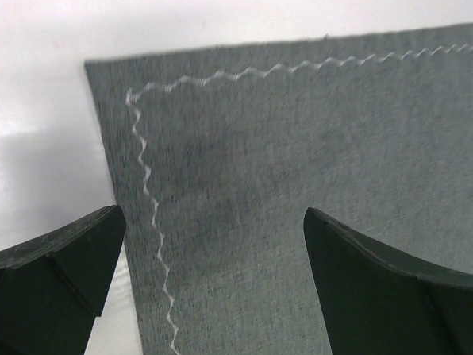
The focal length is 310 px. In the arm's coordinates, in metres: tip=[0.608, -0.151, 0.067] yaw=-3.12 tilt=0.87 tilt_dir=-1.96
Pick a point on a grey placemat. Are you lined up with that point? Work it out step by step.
Grey placemat: at (227, 139)
Going straight down, the gripper lands at: (184, 196)
Offset right in the image ≈ 0.028 m
Offset up in the image ≈ 0.034 m
Image right, in the arm's axes = (cos(yaw), sin(yaw)) = (cos(-3.12), sin(-3.12)) = (-1.000, -0.022)
Image up, in the arm's axes = (-sin(yaw), cos(yaw)) = (0.022, -1.000)
Move = offset right · image right + offset up · image up = 0.028 · (-1.000, -0.022) + 0.034 · (0.022, -1.000) = (-0.027, -0.035) m
Goal = tip + move = (0.608, -0.151) + (-0.027, -0.035) = (0.581, -0.186) m
Length of the move = √((-0.027)² + (-0.035)²) = 0.044 m
Lined up (within 0.02 m)? 0.044 ≥ 0.02, so no
